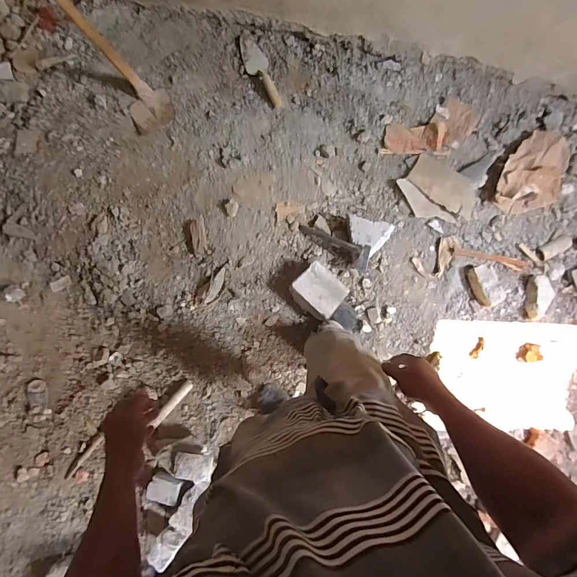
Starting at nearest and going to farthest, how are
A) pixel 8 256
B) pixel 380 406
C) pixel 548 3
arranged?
pixel 380 406 → pixel 548 3 → pixel 8 256

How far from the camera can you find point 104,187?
140.6cm

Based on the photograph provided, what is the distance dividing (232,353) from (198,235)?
0.443 m

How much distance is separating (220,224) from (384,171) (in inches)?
24.80

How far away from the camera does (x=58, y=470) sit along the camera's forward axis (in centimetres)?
125.8

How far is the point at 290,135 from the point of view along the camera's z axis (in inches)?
54.25

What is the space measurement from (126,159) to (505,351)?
154.5 centimetres

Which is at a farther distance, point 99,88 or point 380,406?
point 99,88

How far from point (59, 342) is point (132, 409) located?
89.7cm

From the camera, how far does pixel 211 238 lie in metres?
1.346

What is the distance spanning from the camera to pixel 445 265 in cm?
128.1

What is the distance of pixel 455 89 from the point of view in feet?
4.476

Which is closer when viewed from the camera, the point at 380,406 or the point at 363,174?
the point at 380,406

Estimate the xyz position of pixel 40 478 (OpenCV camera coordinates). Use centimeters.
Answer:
(-83.7, 64.0, 124.9)

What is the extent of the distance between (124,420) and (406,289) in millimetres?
997

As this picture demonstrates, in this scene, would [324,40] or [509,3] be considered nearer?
[509,3]

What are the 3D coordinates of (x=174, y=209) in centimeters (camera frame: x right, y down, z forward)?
(-42.3, -29.6, 138.0)

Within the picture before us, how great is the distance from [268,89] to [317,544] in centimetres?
145.7

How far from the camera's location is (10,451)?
1.275m

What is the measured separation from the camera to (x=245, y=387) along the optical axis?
1284 millimetres

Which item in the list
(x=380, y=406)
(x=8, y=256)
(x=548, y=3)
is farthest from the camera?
(x=8, y=256)

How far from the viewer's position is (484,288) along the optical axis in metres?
1.227

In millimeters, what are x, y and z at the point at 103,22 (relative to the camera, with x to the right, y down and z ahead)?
(-726, -1046, 1456)
